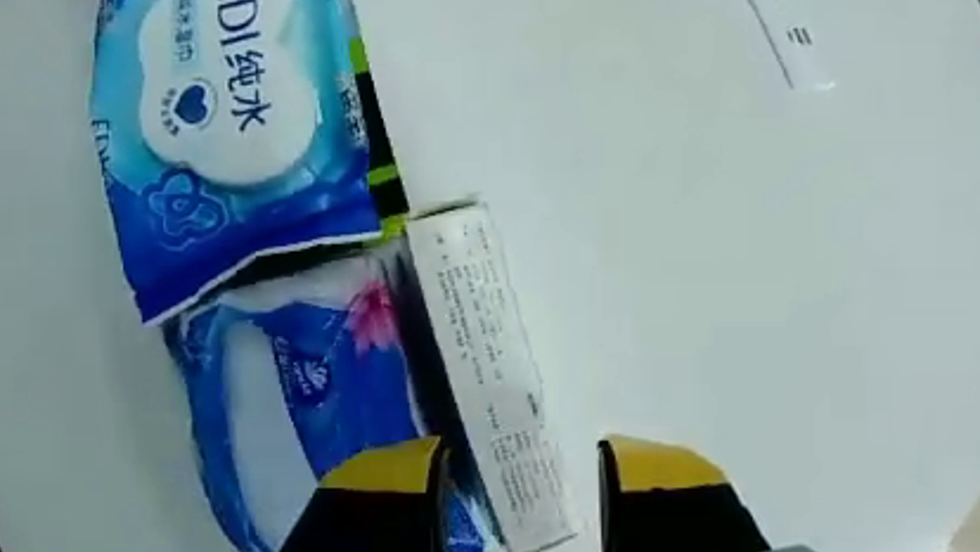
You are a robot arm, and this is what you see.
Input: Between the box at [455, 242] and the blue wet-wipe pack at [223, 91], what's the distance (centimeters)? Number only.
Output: 11.0
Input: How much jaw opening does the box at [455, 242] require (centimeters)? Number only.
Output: 2.7
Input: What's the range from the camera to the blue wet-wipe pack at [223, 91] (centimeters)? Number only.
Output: 16.1
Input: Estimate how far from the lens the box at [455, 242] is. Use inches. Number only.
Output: 6.0
